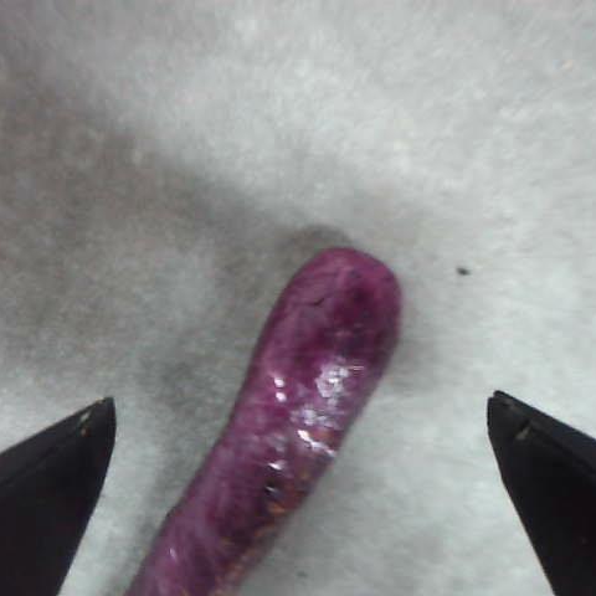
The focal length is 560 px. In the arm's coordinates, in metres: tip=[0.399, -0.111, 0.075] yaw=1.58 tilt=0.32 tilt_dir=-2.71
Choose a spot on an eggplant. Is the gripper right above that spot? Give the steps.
Eggplant: pixel (294, 424)
Going straight down, the gripper lands at: (316, 387)
Error right in the picture ~ -0.007 m
Error up in the picture ~ -0.011 m
Picture right, in the arm's axes = (cos(yaw), sin(yaw)) = (cos(1.58), sin(1.58)) = (-0.009, 1.000)
Picture up, in the arm's axes = (-sin(yaw), cos(yaw)) = (-1.000, -0.009)
Move = error right * picture right + error up * picture up = -0.007 * (-0.009, 1.000) + (-0.011) * (-1.000, -0.009) = (0.011, -0.007) m
New position = tip + move = (0.399, -0.111) + (0.011, -0.007) = (0.410, -0.118) m
Length of the move = sqrt(0.011**2 + (-0.007)**2) = 0.013 m
Lined up (within 0.02 m)? 0.013 < 0.02, so yes
